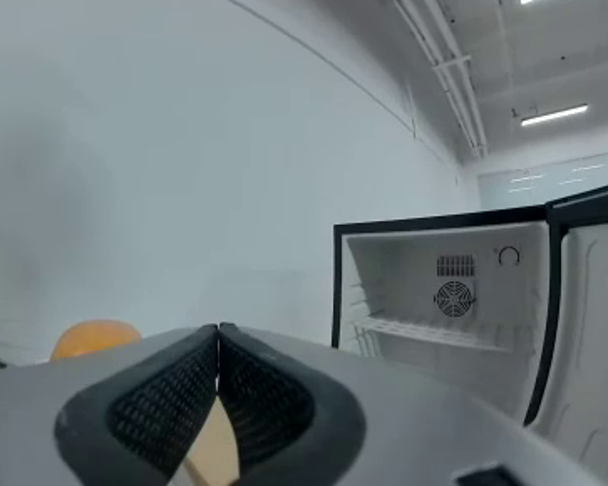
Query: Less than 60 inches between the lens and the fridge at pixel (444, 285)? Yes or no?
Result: yes
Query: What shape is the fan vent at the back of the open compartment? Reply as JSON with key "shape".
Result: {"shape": "round"}
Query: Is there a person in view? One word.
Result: No
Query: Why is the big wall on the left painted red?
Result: It isn't red; it's pale grey-white.
